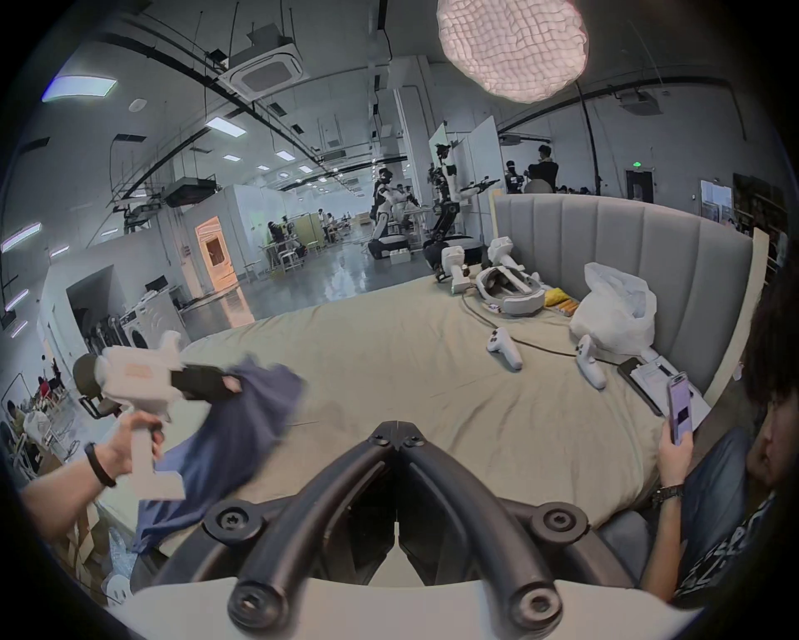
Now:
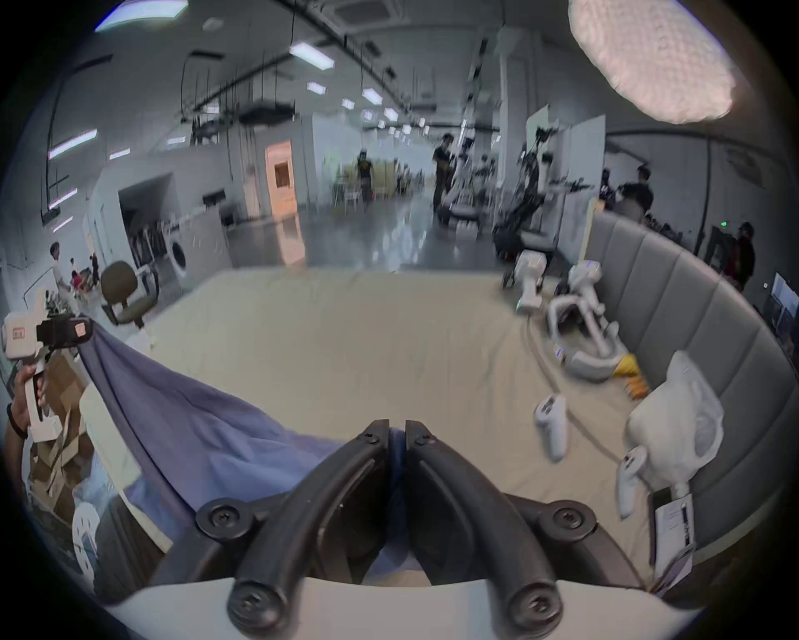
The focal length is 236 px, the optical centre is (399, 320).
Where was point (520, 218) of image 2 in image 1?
[443, 230]
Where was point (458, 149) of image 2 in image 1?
[374, 184]
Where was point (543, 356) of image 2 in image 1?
[482, 313]
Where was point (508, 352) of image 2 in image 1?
[452, 320]
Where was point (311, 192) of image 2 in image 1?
[248, 261]
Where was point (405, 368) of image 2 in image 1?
[375, 354]
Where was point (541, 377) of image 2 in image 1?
[484, 326]
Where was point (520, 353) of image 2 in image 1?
[462, 317]
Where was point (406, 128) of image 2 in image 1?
[321, 178]
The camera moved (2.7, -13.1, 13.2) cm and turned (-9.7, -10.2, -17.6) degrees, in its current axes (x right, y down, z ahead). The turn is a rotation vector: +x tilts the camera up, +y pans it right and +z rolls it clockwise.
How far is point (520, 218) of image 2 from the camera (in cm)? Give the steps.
In image 1: (443, 230)
Lens distortion: too large to triangulate
Depth ≈ 219.0 cm
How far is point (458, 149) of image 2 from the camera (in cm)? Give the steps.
In image 1: (374, 184)
Lens distortion: too large to triangulate
Depth ≈ 309.9 cm
